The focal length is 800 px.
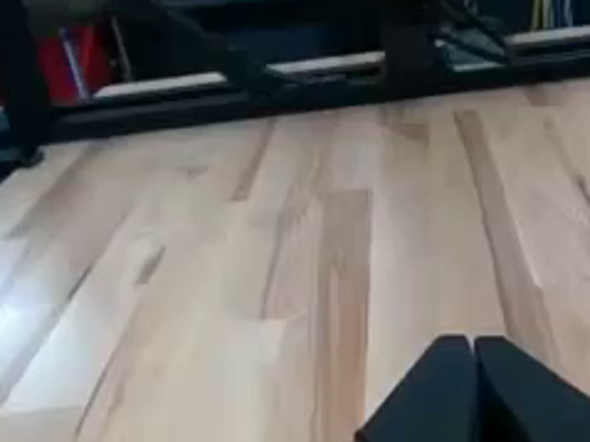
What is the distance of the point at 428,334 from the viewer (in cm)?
37.2

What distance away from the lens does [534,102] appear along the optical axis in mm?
644

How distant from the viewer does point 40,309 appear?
467 millimetres

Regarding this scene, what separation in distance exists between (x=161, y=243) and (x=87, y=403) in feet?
0.538

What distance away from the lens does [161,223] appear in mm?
552

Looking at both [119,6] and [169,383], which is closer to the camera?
[169,383]

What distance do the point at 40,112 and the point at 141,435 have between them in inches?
19.26

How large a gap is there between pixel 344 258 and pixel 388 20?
0.325m

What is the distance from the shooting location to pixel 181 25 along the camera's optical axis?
2.400ft

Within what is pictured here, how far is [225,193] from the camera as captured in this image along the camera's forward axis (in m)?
0.579

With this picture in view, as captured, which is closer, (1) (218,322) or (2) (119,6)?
(1) (218,322)

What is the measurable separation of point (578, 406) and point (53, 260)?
1.592 feet

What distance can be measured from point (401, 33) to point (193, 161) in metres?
0.219

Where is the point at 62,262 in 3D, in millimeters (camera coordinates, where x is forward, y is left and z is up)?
(522, 142, -26)

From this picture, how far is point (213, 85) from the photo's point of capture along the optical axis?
80.5 cm

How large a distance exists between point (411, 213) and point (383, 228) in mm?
24

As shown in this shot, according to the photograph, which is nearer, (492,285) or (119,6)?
(492,285)

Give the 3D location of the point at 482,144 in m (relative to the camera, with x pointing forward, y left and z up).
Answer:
(0.577, -0.139, 0.056)

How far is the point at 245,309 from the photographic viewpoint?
422 millimetres

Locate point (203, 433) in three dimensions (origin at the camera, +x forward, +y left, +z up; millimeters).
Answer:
(338, 37, -88)

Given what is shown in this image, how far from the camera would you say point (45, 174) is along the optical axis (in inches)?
27.16
